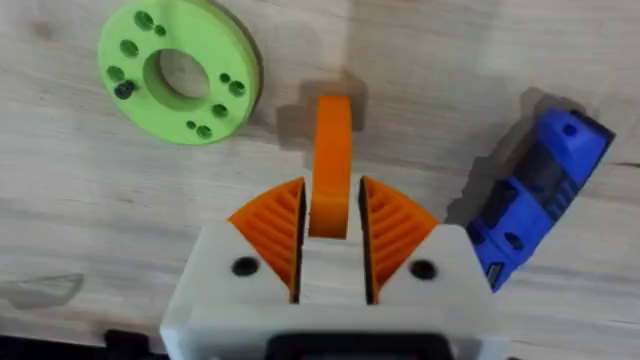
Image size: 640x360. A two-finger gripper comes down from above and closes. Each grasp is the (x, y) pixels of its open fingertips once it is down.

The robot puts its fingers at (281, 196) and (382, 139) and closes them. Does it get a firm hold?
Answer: Yes

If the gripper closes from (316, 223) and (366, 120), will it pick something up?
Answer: Yes

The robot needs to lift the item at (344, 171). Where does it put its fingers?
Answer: [[293, 169], [368, 172]]

